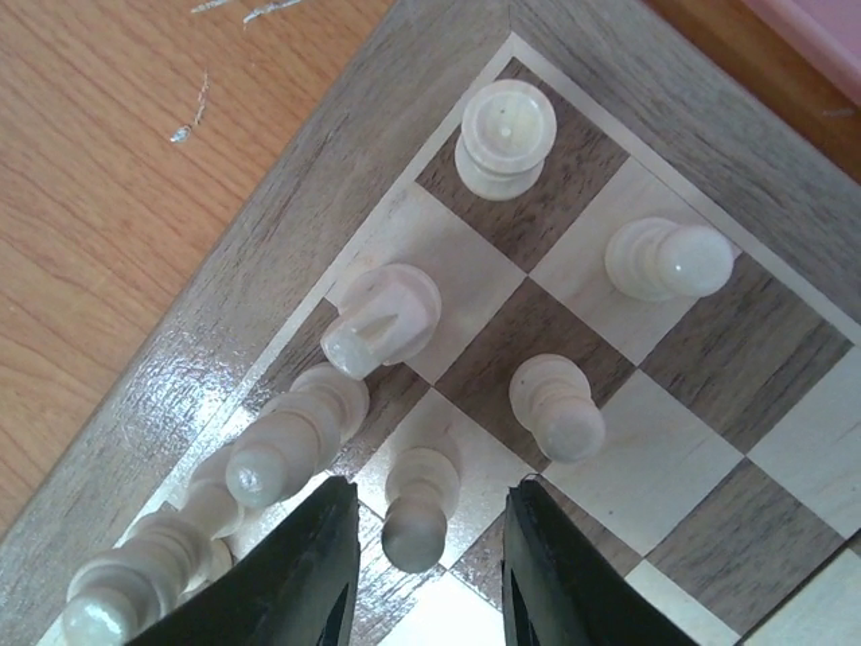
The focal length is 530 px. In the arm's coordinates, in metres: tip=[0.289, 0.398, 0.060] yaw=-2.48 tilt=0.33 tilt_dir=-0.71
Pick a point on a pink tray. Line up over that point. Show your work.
Pink tray: pixel (824, 27)
Spot straight below the gripper: (436, 509)
Gap right in the image ≈ 0.080 m
Gap up in the image ≈ 0.095 m
Image right, in the arm's axes = (cos(yaw), sin(yaw)) = (cos(-2.48), sin(-2.48)) = (-0.789, -0.614)
Image up, in the arm's axes = (-sin(yaw), cos(yaw)) = (0.614, -0.789)
Move = gap right × image right + gap up × image up = 0.080 × (-0.789, -0.614) + 0.095 × (0.614, -0.789) = (-0.005, -0.124) m
Goal = tip + move = (0.289, 0.398) + (-0.005, -0.124) = (0.284, 0.274) m
Length of the move = √((-0.005)² + (-0.124)²) = 0.124 m
Already lined up (within 0.02 m)? 0.124 ≥ 0.02, so no
